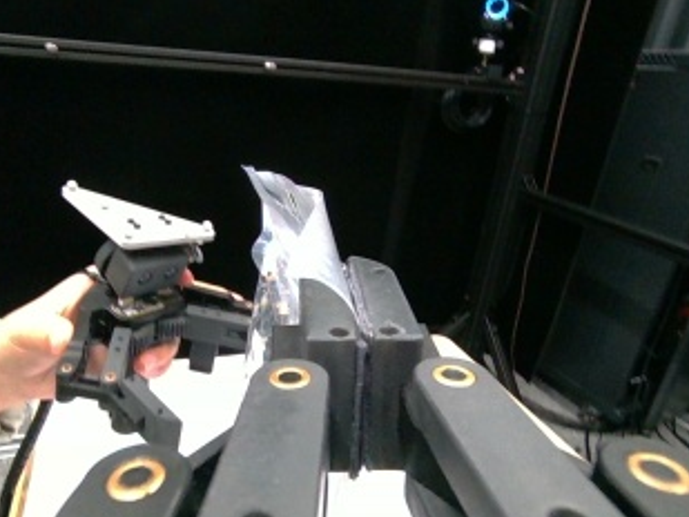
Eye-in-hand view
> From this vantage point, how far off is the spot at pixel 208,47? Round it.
44 inches
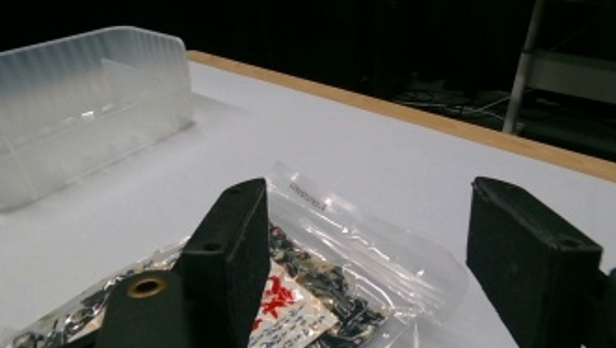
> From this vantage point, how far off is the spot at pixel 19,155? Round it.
14 inches
